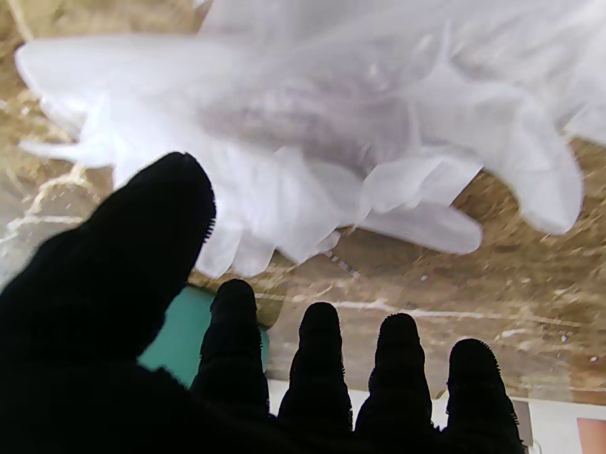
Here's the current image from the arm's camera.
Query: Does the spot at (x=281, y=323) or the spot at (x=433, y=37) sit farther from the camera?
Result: The spot at (x=281, y=323).
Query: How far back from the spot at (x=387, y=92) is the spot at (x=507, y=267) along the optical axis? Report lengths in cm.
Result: 7.9 centimetres.
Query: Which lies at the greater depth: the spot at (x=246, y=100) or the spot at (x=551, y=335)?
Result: The spot at (x=551, y=335).
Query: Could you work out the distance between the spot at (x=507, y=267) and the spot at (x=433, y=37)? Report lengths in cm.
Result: 14.9 centimetres.
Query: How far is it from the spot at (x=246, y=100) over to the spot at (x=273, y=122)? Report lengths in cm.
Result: 1.4 centimetres.
